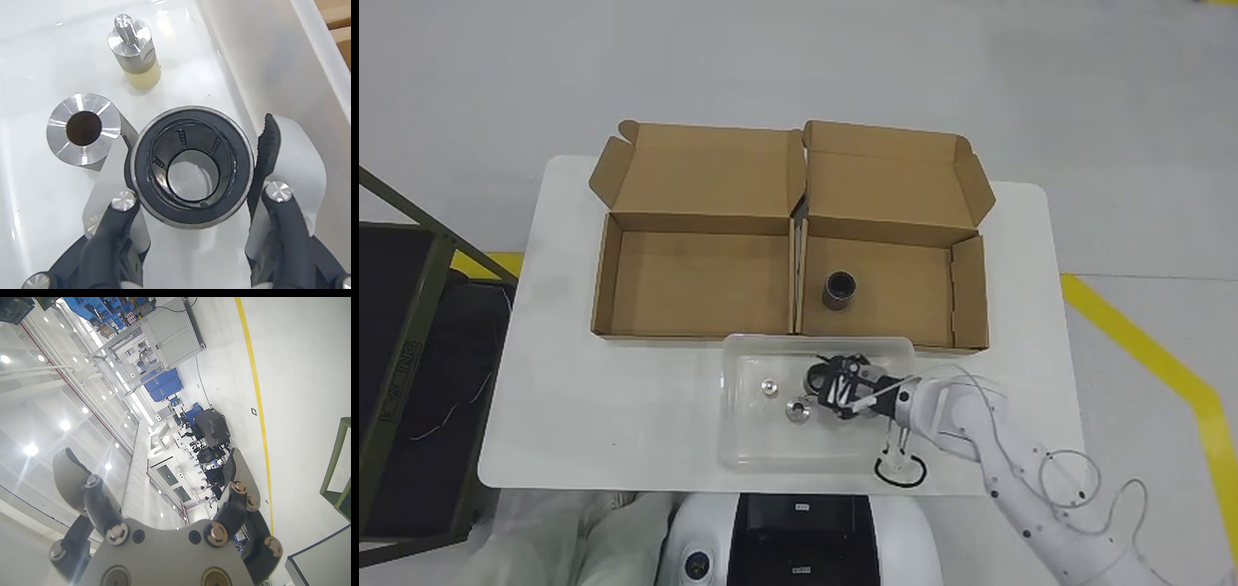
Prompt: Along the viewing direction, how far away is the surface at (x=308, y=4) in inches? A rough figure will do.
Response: About 3 inches

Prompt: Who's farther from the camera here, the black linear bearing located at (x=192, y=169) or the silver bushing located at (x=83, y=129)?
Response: The black linear bearing

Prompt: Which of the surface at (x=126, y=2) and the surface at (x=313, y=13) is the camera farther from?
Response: The surface at (x=126, y=2)

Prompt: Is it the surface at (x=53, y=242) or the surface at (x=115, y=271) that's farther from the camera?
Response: The surface at (x=53, y=242)

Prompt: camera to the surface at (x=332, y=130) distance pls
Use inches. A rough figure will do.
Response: About 3 inches

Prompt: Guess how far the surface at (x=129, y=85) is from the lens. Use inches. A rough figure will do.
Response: About 8 inches

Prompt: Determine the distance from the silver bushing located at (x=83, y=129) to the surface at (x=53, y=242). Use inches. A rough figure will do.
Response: About 3 inches

